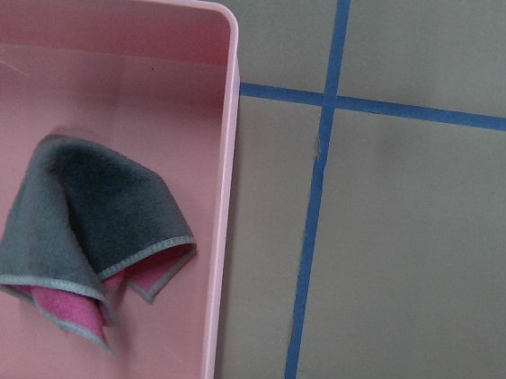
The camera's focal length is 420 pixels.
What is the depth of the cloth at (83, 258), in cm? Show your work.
Physical size ≈ 12.9 cm
Edges: (51, 320), (135, 162)
Apparent size = √((135 - 51)² + (320 - 162)²) = 179 px
Depth = focal length · physical size / apparent size = 420 · 12.9 / 179 = 30.3 cm
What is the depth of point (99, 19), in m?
0.267
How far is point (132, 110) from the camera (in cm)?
33.7
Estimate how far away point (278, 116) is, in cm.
34.1
